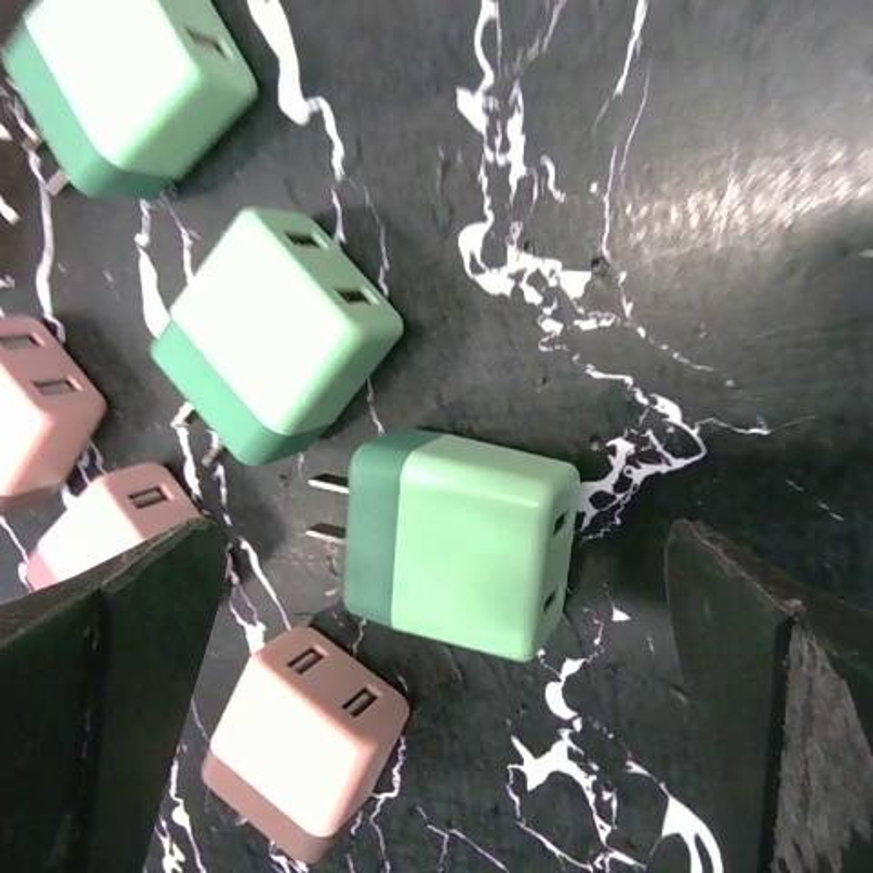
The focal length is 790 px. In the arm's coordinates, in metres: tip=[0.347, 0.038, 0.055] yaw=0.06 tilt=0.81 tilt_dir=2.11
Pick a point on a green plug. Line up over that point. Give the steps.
Green plug: at (461, 504)
Where the gripper would land: (465, 523)
Gap right in the picture ≈ -0.001 m
Gap up in the picture ≈ 0.003 m
Picture right, in the arm's axes = (cos(yaw), sin(yaw)) = (cos(0.06), sin(0.06)) = (0.998, 0.060)
Picture up, in the arm's axes = (-sin(yaw), cos(yaw)) = (-0.060, 0.998)
Move = gap right × picture right + gap up × picture up = -0.001 × (0.998, 0.060) + 0.003 × (-0.060, 0.998) = (-0.001, 0.003) m
Target = tip + move = (0.347, 0.038) + (-0.001, 0.003) = (0.346, 0.041) m
Distance to move = √((-0.001)² + 0.003²) = 0.003 m
Lined up to begin with (within 0.02 m)? 0.003 < 0.02, so yes
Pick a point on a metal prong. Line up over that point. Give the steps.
Metal prong: at (328, 481)
Where the gripper would land: (465, 523)
Gap right in the picture ≈ -0.050 m
Gap up in the picture ≈ -0.001 m
Picture right, in the arm's axes = (cos(yaw), sin(yaw)) = (cos(0.06), sin(0.06)) = (0.998, 0.060)
Picture up, in the arm's axes = (-sin(yaw), cos(yaw)) = (-0.060, 0.998)
Move = gap right × picture right + gap up × picture up = -0.050 × (0.998, 0.060) + (-0.001) × (-0.060, 0.998) = (-0.050, -0.004) m
Target = tip + move = (0.347, 0.038) + (-0.050, -0.004) = (0.297, 0.034) m
Distance to move = √((-0.050)² + (-0.004)²) = 0.050 m
Lined up to begin with (within 0.02 m)? 0.050 ≥ 0.02, so no
